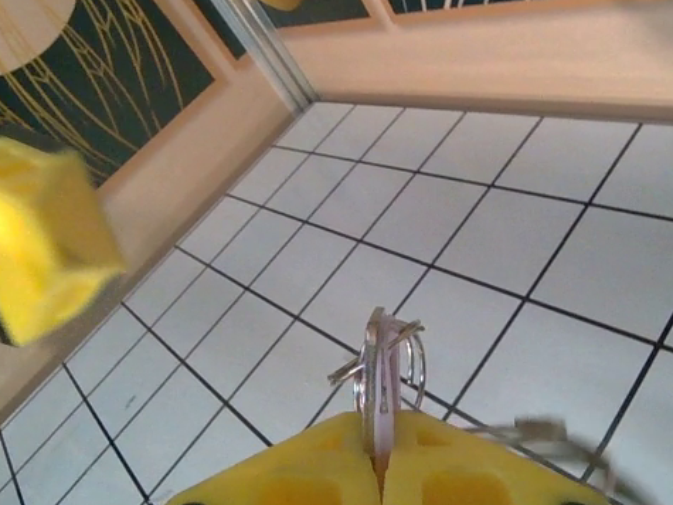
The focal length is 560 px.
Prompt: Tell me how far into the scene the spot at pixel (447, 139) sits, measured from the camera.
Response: Estimated at 23.9 inches.

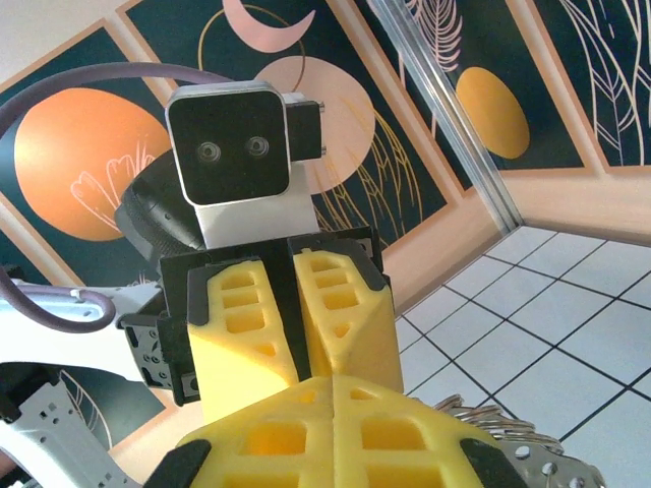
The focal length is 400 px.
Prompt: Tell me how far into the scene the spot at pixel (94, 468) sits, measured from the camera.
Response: Estimated at 17.0 inches.

